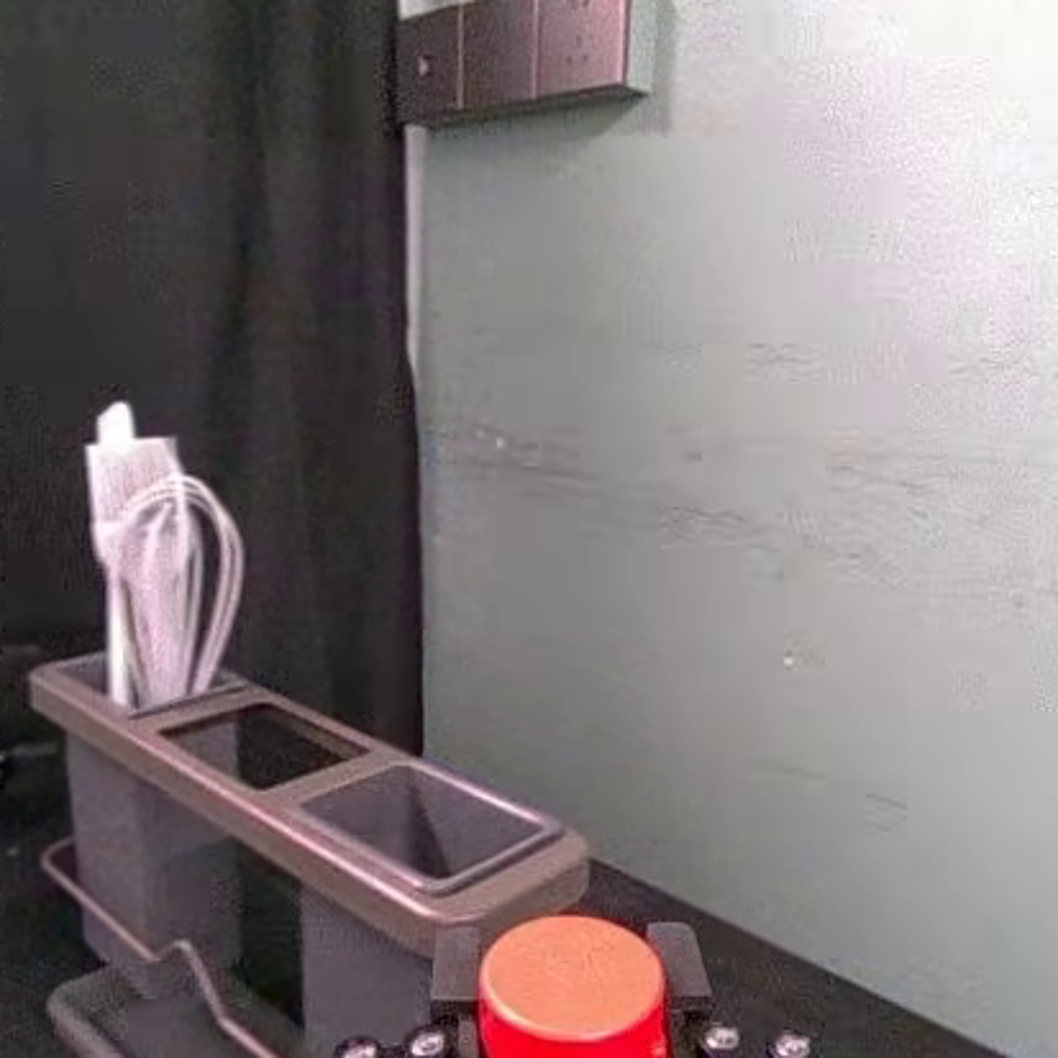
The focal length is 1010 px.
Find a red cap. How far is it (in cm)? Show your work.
Position in the image: (572, 1031)
Endpoints: (480, 1036), (669, 1036)
Span in pixels = 669 - 480 = 189 px
Real span ≈ 2.5 cm
Distance from the camera = focal length × real span / span in pixels = 1010 × 2.5 / 189 = 13.4 cm
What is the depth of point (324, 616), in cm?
106.0
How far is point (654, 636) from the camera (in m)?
0.88
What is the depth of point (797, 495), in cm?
76.2
